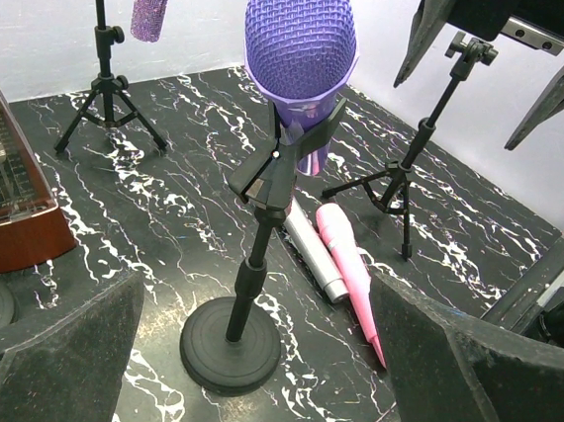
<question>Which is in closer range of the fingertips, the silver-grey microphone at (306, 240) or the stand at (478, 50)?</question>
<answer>In the comparison of the silver-grey microphone at (306, 240) and the stand at (478, 50), the gripper's nearest is the silver-grey microphone.</answer>
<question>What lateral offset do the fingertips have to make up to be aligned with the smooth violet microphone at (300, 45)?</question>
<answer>The off-center distance of the smooth violet microphone at (300, 45) from the gripper centerline is 16 mm to the right.</answer>
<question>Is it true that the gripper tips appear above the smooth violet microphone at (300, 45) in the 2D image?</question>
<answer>No.</answer>
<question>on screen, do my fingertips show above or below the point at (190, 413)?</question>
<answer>In the shot, the fingertips are above the point at (190, 413).</answer>
